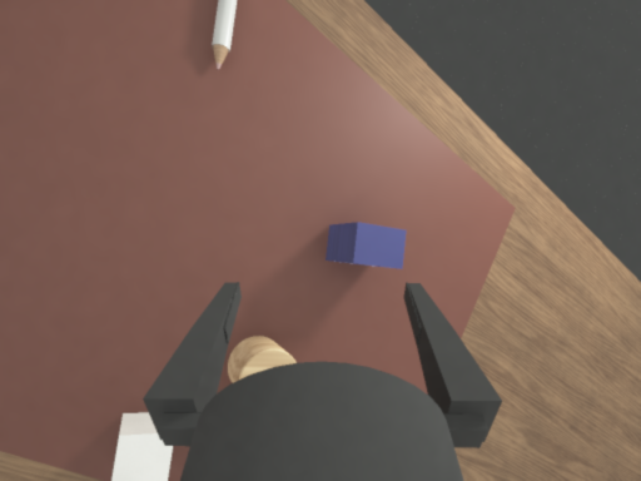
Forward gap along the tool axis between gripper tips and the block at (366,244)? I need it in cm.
8.5
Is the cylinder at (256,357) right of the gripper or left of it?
left
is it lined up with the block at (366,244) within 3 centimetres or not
no
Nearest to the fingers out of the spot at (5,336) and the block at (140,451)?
block at (140,451)
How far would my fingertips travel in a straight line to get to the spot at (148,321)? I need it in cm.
14.3
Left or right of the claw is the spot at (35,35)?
left
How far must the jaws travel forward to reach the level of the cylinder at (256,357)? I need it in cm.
2.2
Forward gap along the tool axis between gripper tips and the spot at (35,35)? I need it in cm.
11.9
